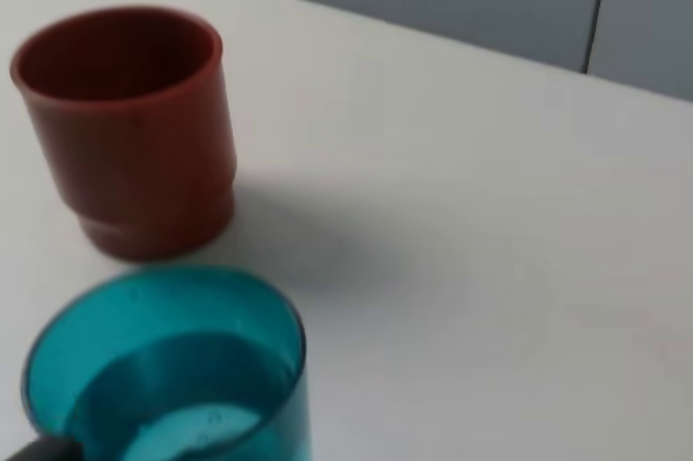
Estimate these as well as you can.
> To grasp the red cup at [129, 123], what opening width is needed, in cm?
Approximately 7.3 cm.
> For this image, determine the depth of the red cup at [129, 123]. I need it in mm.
Close to 313 mm.
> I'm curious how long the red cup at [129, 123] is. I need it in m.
Somewhere around 0.108 m.
